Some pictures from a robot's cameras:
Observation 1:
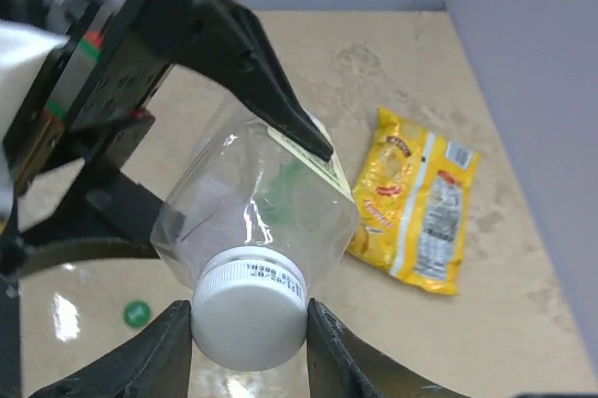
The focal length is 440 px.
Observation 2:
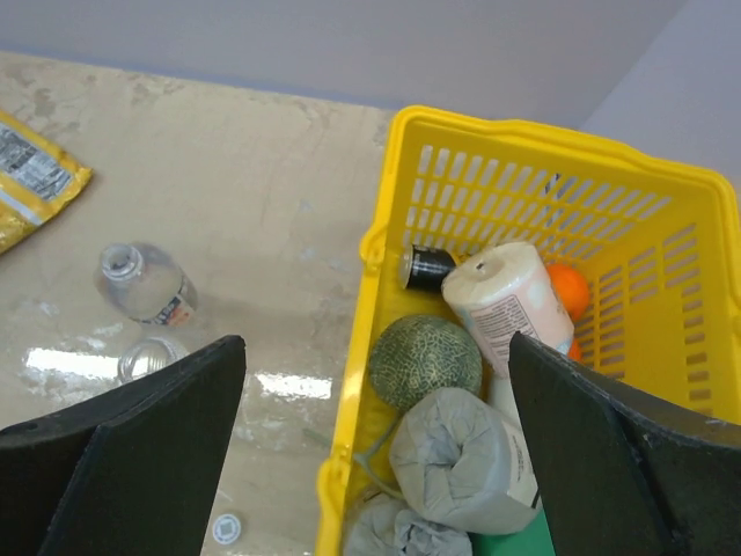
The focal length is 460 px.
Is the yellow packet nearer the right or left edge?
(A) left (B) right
(A) left
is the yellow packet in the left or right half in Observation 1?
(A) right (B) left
(A) right
